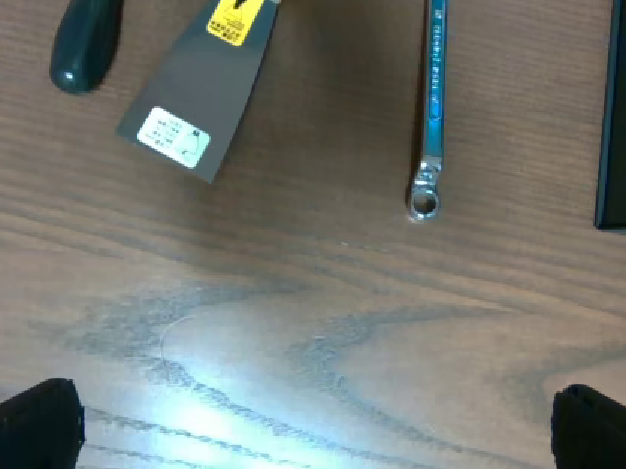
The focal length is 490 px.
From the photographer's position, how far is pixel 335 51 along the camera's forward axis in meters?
0.244

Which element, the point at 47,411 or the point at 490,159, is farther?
the point at 490,159

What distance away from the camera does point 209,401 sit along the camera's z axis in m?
0.232

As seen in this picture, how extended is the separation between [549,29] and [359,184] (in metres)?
0.133

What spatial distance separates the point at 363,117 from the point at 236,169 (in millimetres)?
69

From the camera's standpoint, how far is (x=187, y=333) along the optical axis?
0.232m

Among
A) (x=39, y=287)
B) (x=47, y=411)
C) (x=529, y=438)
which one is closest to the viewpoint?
(x=47, y=411)

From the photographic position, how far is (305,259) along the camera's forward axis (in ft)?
0.783

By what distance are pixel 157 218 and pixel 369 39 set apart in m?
0.138

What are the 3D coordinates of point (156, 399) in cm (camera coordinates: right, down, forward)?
(-7.4, 7.8, 23.0)

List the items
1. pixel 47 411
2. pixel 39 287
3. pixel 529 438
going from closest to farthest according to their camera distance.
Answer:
pixel 47 411, pixel 39 287, pixel 529 438

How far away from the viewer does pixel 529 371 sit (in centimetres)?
24.8

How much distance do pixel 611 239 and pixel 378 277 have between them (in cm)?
12.8

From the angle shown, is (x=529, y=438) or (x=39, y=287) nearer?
(x=39, y=287)

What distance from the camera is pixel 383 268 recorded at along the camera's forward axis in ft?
0.795

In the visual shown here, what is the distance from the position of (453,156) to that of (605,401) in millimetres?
182

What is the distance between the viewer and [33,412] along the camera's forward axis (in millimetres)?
81

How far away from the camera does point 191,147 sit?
22.9cm

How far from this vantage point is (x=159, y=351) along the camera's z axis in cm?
23.1

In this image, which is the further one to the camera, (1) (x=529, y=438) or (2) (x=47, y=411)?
(1) (x=529, y=438)

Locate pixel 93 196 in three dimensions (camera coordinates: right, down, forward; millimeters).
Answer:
(-104, -18, 230)

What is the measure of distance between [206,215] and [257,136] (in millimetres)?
46

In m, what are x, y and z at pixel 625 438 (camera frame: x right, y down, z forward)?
(0.048, 0.031, 0.072)
